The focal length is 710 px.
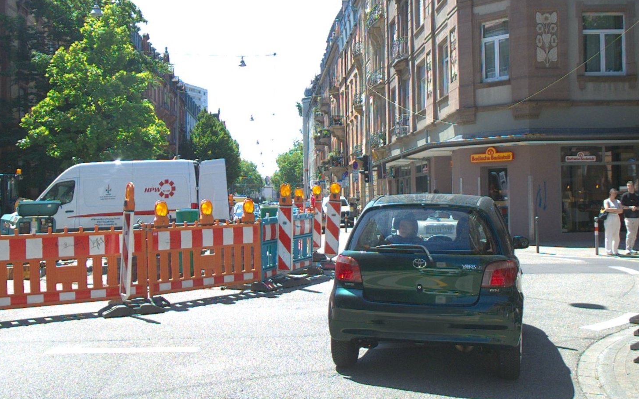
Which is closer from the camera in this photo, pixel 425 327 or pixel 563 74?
pixel 425 327

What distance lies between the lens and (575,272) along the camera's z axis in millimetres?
13404

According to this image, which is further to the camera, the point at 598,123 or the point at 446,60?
the point at 446,60

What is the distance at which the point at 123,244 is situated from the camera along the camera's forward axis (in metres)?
9.76

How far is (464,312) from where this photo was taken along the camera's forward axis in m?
5.52

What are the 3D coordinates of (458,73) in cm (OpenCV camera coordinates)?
(486, -421, 2504)

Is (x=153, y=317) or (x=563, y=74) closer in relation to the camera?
(x=153, y=317)

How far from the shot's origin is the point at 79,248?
9514 mm

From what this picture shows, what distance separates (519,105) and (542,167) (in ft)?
6.83

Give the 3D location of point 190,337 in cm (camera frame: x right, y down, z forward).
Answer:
(-136, 138, 743)

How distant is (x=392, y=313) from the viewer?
566 cm

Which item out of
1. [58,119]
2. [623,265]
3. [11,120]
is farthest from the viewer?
[11,120]

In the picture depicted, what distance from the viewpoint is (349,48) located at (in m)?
59.9

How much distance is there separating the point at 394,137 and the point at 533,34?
1620 centimetres

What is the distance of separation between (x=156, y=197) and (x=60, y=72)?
10475 millimetres

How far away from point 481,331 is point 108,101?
25589 mm

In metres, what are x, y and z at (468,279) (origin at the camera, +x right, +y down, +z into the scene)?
(1.16, 0.59, 5.58)

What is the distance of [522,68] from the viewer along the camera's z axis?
23458 mm

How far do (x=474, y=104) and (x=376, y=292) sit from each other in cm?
2001

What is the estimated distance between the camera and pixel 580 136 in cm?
2232

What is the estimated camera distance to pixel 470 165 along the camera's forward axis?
24744mm

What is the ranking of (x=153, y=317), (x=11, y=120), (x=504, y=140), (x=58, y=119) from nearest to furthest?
(x=153, y=317) < (x=504, y=140) < (x=58, y=119) < (x=11, y=120)

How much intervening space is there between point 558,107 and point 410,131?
10453 mm
